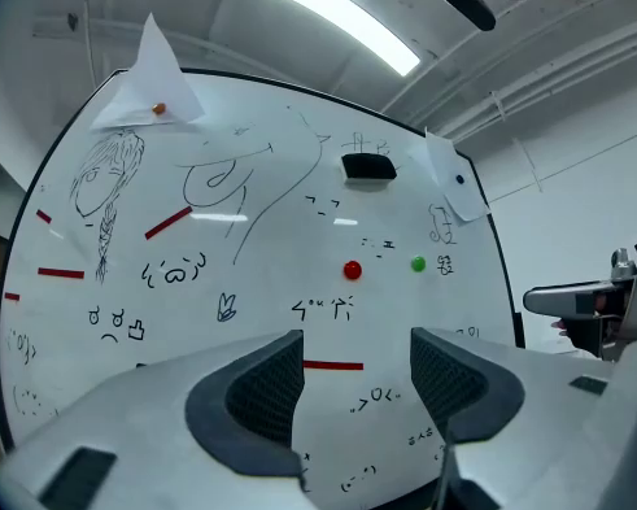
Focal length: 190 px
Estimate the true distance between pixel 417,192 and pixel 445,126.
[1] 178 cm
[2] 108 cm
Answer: 1
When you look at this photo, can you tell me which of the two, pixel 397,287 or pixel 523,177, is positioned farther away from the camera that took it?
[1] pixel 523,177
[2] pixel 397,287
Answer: 1
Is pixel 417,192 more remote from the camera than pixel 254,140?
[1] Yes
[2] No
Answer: 1
